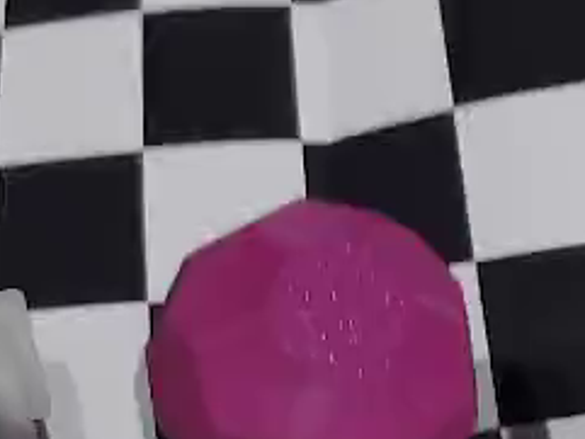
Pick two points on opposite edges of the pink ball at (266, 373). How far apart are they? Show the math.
Actual span ≈ 3.2 cm
Opposite edges: (151, 388), (469, 349)
Span in pixels = √((469 - 151)² + (388 - 349)²) = 320 px
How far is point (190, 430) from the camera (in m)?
0.12
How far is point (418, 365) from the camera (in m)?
0.12
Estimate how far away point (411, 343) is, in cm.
12.5
